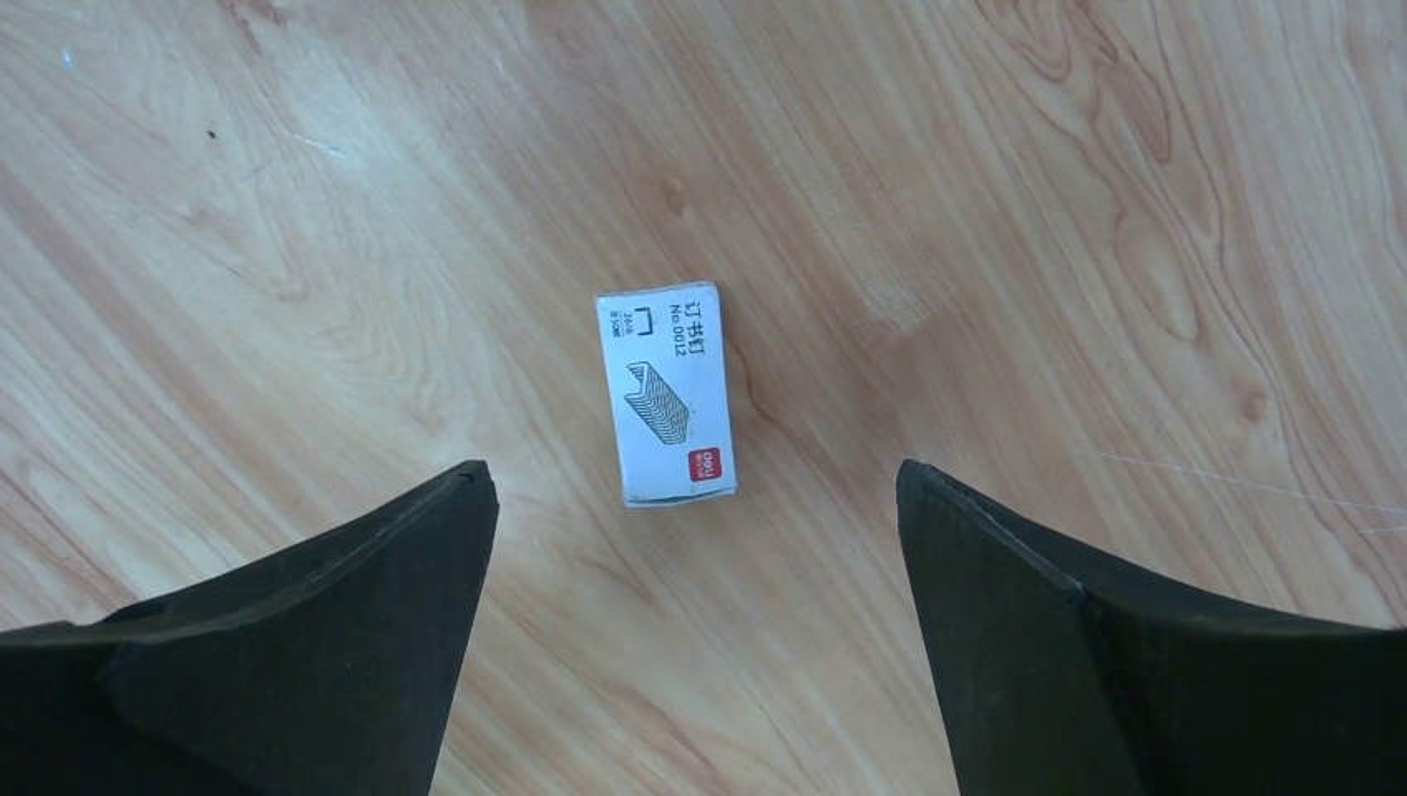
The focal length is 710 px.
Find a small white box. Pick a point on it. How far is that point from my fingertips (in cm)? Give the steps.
Where the fingertips would meet: pixel (668, 480), depth ≈ 14.9 cm
Small white box: pixel (661, 324), depth ≈ 17.7 cm
Ahead = object depth - fingertip depth = 17.7 - 14.9 = 2.8 cm
Right of the fingertips ≈ -0.3 cm
Down from the fingertips ≈ -3.5 cm
Total distance = √(ahead² + right² + down²) = √(2.8² + (-0.3)² + (-3.5)²) = 4.5 cm
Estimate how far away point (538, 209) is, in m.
0.18
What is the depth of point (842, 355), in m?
0.20
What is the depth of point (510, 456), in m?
0.20
